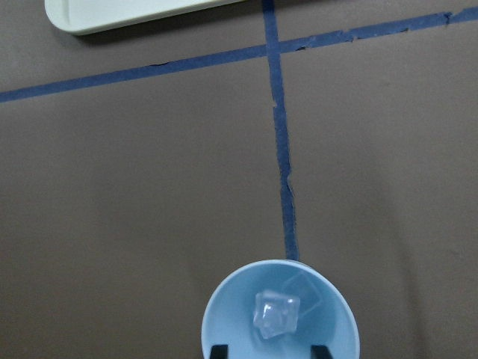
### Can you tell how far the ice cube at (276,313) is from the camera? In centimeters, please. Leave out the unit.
23.3

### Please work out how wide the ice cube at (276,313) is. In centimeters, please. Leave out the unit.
2.9

